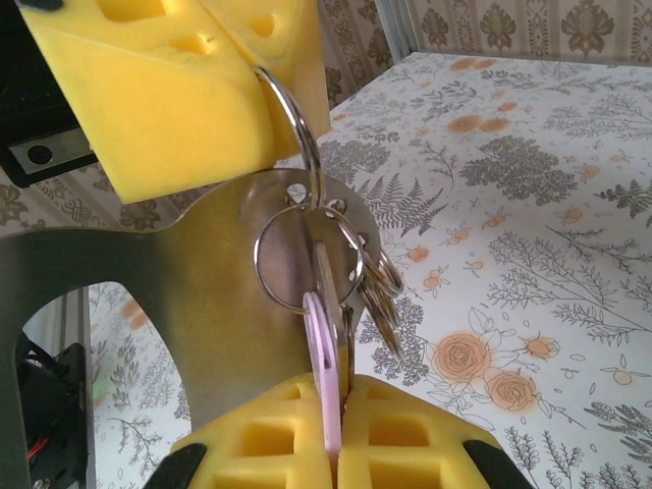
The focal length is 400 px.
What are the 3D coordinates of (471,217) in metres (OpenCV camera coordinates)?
(0.140, -0.026, 0.391)

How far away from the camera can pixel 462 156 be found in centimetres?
46.5

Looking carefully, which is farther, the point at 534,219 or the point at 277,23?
the point at 534,219

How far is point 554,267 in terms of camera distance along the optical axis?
31.5cm

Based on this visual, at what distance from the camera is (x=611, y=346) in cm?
25.8

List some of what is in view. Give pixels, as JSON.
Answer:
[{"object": "blurred grey metal plate", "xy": [194, 306]}, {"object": "key", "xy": [324, 357]}, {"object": "keyring", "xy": [303, 132]}, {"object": "smaller ring", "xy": [267, 273]}]

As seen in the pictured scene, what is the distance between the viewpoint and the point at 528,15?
0.57 m

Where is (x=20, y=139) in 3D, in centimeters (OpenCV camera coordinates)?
(-9.1, -3.1, 11.6)

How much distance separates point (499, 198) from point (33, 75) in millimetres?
379

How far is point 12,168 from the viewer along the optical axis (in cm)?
11.7

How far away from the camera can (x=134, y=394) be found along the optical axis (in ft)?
1.35

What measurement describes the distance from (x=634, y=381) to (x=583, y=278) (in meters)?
0.08

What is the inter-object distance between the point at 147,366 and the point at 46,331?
0.860 feet

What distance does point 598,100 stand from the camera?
17.06 inches

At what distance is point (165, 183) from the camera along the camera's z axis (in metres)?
0.07

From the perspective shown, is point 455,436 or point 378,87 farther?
point 378,87

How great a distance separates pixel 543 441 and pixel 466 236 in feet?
0.61

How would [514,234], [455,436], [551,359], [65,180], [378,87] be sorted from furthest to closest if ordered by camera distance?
[378,87]
[65,180]
[514,234]
[551,359]
[455,436]
